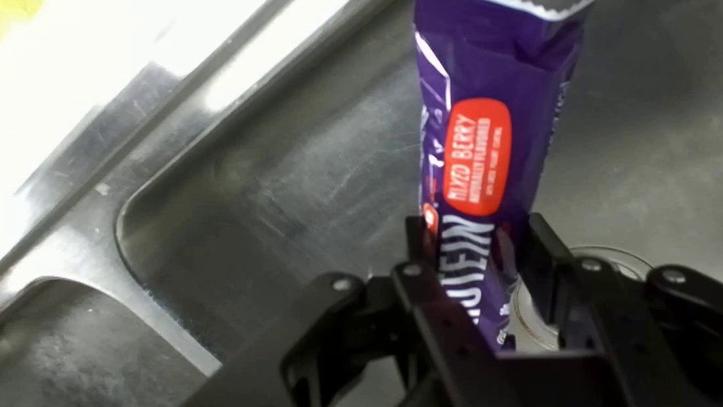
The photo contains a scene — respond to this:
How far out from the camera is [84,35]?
195 mm

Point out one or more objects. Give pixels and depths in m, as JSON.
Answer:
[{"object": "red rounded label", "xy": [478, 155], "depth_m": 0.137}]

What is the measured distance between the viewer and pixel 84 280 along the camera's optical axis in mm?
279

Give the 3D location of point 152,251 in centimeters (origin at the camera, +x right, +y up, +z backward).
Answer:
(-12.0, -2.8, -28.5)

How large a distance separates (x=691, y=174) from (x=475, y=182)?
0.790 feet

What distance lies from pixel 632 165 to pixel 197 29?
27.2 cm

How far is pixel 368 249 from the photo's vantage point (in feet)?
1.262

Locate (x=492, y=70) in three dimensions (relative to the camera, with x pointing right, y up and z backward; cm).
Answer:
(3.4, 3.4, -12.2)

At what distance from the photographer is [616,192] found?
32.0 cm

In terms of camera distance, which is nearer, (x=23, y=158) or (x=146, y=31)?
(x=146, y=31)

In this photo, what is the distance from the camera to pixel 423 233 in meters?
0.153

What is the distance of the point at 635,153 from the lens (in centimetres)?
30.2

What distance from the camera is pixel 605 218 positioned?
13.11 inches

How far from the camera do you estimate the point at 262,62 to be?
0.186 meters

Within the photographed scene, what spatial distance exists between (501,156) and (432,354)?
6.7cm

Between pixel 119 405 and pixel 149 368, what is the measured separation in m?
0.091

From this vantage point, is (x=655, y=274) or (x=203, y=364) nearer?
(x=655, y=274)

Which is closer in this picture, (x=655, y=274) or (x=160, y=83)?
(x=655, y=274)
